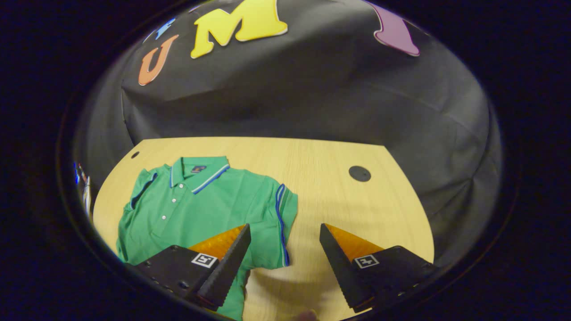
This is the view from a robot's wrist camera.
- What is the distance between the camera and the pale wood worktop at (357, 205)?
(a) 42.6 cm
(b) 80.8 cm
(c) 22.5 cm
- c
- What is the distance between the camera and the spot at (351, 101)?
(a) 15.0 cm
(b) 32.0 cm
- b
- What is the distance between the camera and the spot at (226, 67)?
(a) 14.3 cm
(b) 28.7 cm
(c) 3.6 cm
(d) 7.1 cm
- b
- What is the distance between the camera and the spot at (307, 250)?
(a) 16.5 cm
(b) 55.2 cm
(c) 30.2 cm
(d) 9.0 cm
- a
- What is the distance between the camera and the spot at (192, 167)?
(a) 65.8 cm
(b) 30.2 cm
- b
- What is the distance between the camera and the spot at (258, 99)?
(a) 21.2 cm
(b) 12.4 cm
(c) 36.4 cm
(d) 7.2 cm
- c
